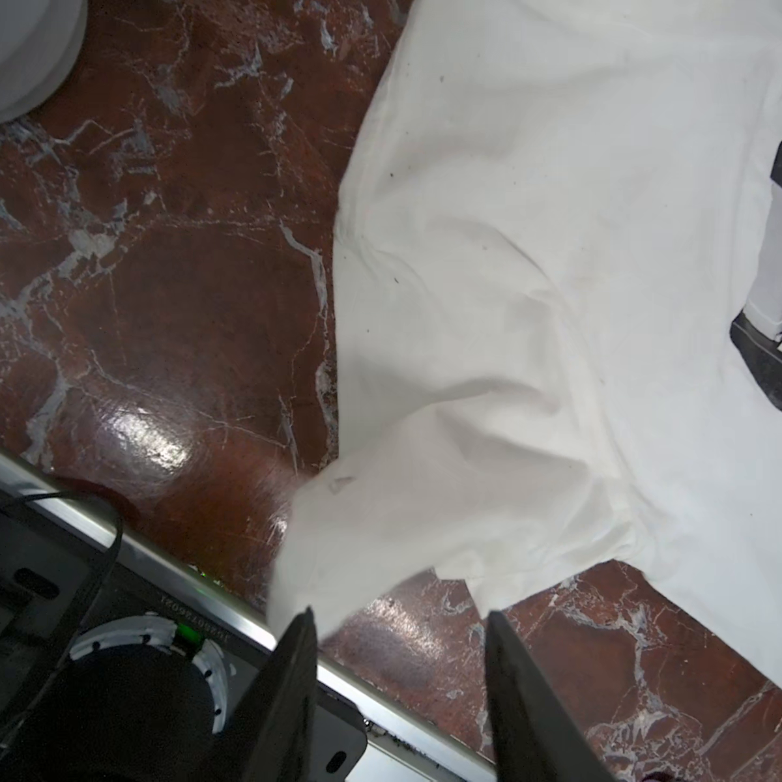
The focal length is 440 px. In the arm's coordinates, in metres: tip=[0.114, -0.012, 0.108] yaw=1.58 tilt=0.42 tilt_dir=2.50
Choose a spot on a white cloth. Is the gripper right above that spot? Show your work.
White cloth: at (564, 430)
Spot straight below the gripper: (332, 481)
Offset right in the image ≈ 0.113 m
Offset up in the image ≈ 0.016 m
Image right, in the arm's axes = (cos(yaw), sin(yaw)) = (cos(1.58), sin(1.58)) = (-0.009, 1.000)
Image up, in the arm's axes = (-sin(yaw), cos(yaw)) = (-1.000, -0.009)
Move = offset right * image right + offset up * image up = 0.113 * (-0.009, 1.000) + 0.016 * (-1.000, -0.009) = (-0.017, 0.113) m
Target = tip + move = (0.114, -0.012) + (-0.017, 0.113) = (0.097, 0.101) m
Length of the move = sqrt((-0.017)^2 + 0.113^2) = 0.114 m
Lined up (within 0.02 m)? 0.114 >= 0.02, so no
